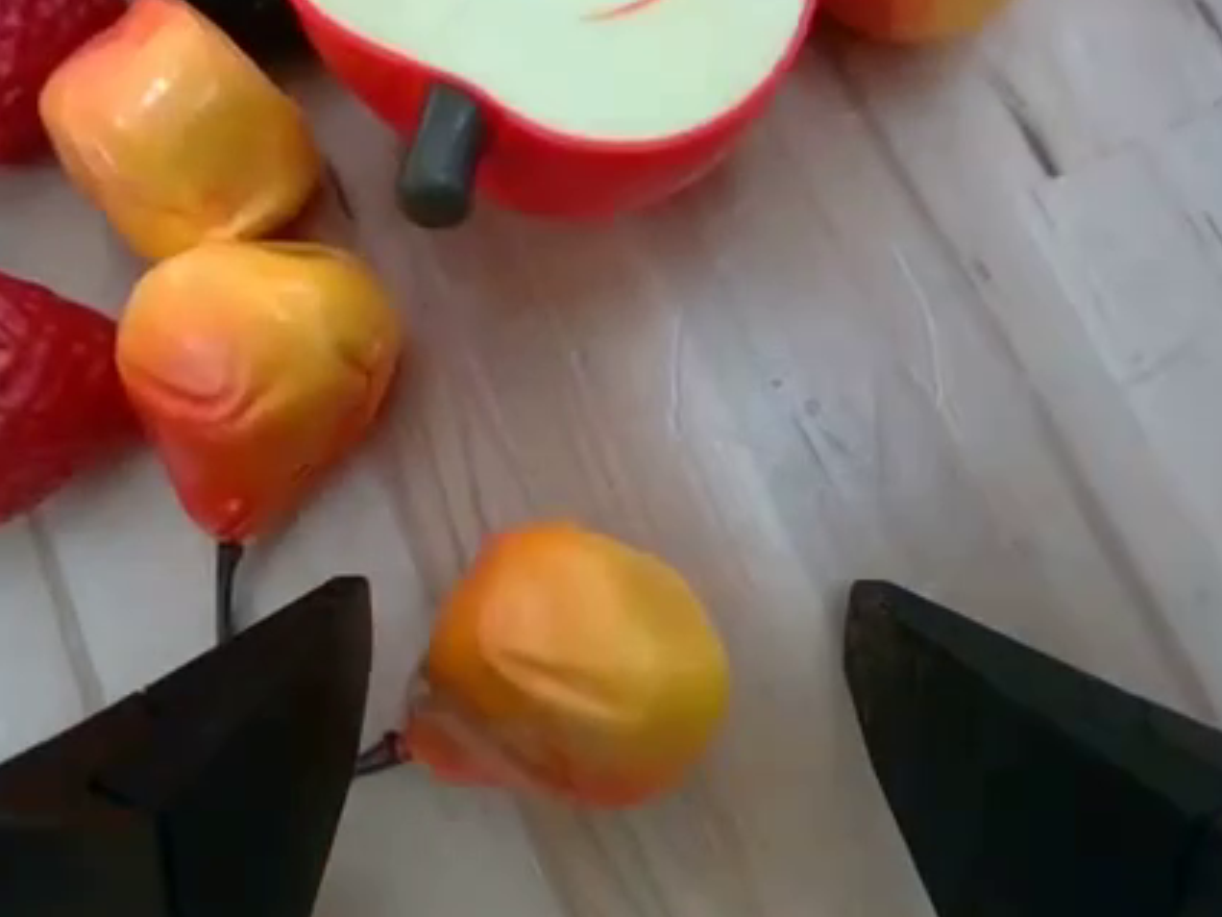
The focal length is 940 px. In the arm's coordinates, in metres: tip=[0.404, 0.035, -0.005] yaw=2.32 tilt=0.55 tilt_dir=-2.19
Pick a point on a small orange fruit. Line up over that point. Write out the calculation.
Small orange fruit: at (566, 653)
Spot straight below the gripper: (615, 616)
Offset right in the picture ≈ -0.004 m
Offset up in the picture ≈ -0.003 m
Picture right, in the arm's axes = (cos(yaw), sin(yaw)) = (cos(2.32), sin(2.32)) = (-0.681, 0.732)
Picture up, in the arm's axes = (-sin(yaw), cos(yaw)) = (-0.732, -0.681)
Move = offset right · picture right + offset up · picture up = -0.004 · (-0.681, 0.732) + (-0.003) · (-0.732, -0.681) = (0.005, -0.001) m
Goal = tip + move = (0.404, 0.035) + (0.005, -0.001) = (0.409, 0.034) m
Length of the move = √(0.005² + (-0.001)²) = 0.005 m
Lined up to begin with (within 0.02 m)? 0.005 < 0.02, so yes
